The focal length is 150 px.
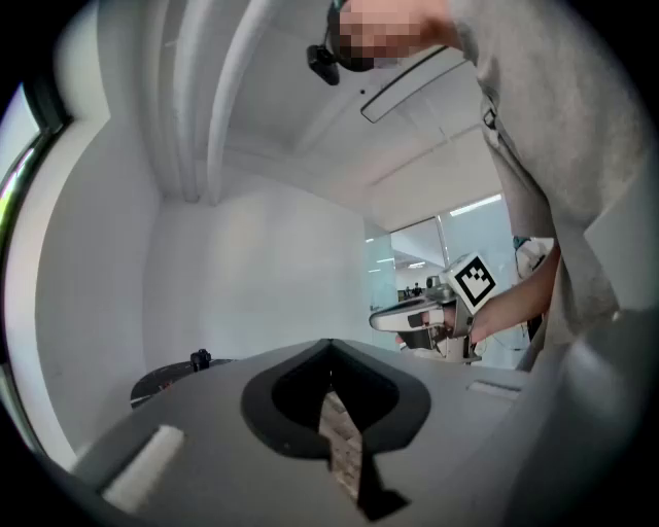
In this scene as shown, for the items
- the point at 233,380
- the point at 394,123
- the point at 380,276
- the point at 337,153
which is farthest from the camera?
the point at 380,276

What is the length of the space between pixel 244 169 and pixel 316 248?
1226 millimetres

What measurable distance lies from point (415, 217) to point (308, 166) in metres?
1.82

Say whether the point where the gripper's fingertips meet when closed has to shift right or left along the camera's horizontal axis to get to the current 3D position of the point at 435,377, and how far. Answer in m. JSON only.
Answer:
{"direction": "right", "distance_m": 0.039}

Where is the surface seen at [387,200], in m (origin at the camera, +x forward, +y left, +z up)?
(2.112, -0.858, 0.910)

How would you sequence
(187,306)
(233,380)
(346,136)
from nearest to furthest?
1. (233,380)
2. (187,306)
3. (346,136)

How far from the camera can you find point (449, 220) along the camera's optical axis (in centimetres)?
191.0

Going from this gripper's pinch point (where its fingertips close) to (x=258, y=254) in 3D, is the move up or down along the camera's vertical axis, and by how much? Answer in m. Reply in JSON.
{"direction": "up", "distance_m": 0.123}

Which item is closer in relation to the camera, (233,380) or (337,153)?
(233,380)

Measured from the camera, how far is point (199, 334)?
0.99m

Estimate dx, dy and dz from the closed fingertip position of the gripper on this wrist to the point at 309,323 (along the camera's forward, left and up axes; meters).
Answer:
(1.442, 0.215, -0.594)

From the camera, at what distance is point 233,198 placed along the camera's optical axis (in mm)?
1342

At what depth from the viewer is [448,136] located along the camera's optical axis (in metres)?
1.11

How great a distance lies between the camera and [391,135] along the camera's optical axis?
51.01 inches

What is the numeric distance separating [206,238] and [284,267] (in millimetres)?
783

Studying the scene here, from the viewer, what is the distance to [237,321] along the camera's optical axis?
1186 millimetres

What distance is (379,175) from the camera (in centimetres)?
178.0

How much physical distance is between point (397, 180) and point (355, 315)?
1.83 meters

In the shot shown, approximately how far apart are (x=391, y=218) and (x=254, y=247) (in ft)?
7.09

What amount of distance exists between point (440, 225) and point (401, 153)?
1217 mm

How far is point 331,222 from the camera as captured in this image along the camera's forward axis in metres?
1.98

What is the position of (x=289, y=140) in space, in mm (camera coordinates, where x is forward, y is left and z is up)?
(1471, 446, 1383)

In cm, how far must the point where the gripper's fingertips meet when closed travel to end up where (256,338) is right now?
145.6

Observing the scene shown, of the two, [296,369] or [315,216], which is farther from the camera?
[315,216]

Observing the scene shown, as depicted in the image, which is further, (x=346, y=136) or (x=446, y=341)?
(x=346, y=136)

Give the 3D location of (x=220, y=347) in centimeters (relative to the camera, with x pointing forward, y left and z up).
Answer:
(105.8, 91.4, -72.3)

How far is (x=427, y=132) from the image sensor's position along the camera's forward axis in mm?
1158
